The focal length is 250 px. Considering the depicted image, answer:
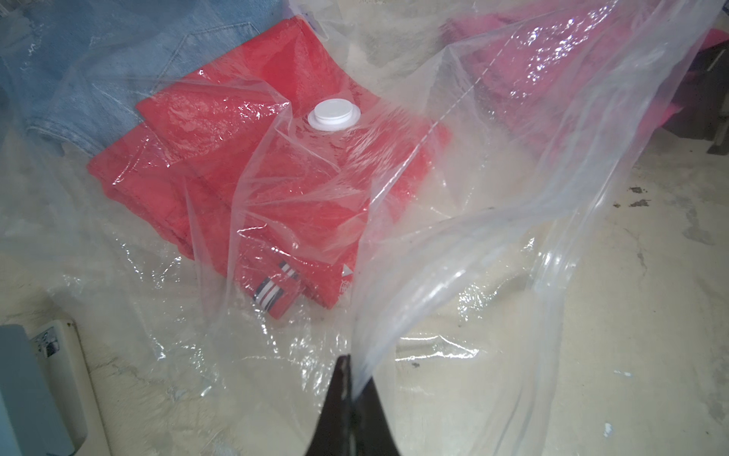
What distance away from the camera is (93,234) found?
0.263 metres

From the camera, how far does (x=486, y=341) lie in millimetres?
240

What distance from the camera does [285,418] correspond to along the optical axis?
213mm

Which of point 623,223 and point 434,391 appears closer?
point 434,391

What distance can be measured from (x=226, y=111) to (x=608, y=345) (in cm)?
43.7

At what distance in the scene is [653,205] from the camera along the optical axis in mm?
294

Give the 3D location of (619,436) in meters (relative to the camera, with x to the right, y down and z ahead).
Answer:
(0.225, 0.171, 0.217)

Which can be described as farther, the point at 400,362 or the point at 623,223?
the point at 623,223

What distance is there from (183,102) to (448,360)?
34.5cm

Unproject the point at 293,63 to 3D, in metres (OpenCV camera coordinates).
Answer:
(-0.077, -0.180, 0.306)

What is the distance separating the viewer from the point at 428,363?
0.231 meters

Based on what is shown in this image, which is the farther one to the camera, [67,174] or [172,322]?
[67,174]

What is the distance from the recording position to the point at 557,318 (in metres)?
0.249

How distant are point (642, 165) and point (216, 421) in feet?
1.729

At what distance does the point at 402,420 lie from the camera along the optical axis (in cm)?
21.6

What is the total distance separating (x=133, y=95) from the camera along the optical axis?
24.8 cm

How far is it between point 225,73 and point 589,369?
453 millimetres

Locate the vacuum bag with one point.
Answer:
(513, 237)
